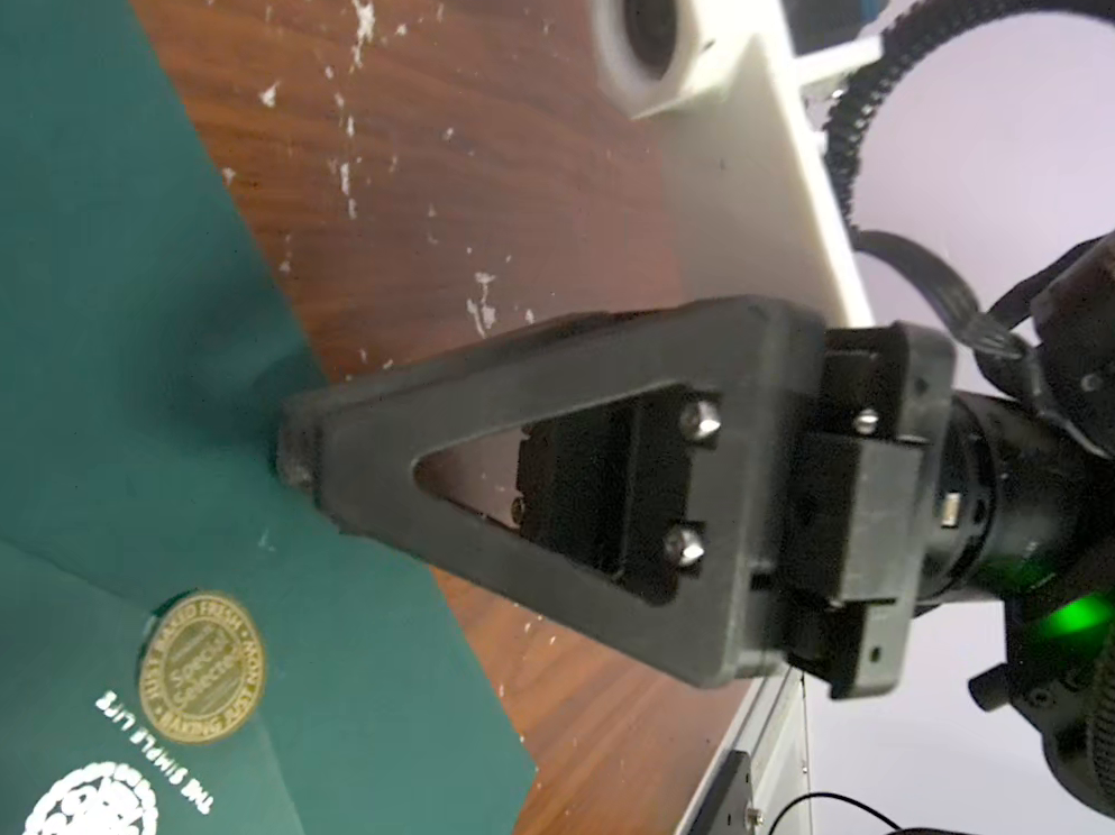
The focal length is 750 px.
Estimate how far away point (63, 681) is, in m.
0.111
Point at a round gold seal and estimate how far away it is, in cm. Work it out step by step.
Pixel: (199, 686)
Edges: (140, 668), (264, 668)
Span in pixels = 264 - 140 = 124 px
Physical span ≈ 2.2 cm
Distance = focal length * physical span / span in pixels = 750 * 2.2 / 124 = 13.3 cm
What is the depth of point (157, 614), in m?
0.124
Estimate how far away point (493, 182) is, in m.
0.211
